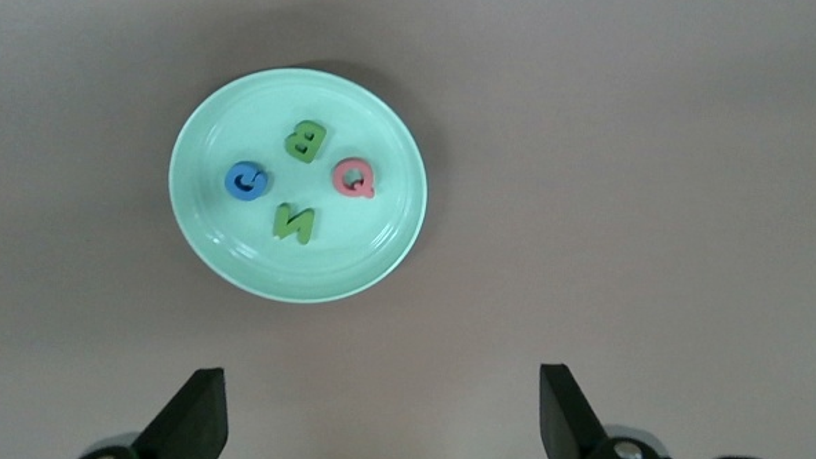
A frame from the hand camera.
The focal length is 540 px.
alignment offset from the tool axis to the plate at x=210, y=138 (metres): 0.148 to the left, then 0.064 up
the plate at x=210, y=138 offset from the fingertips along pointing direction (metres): 0.260
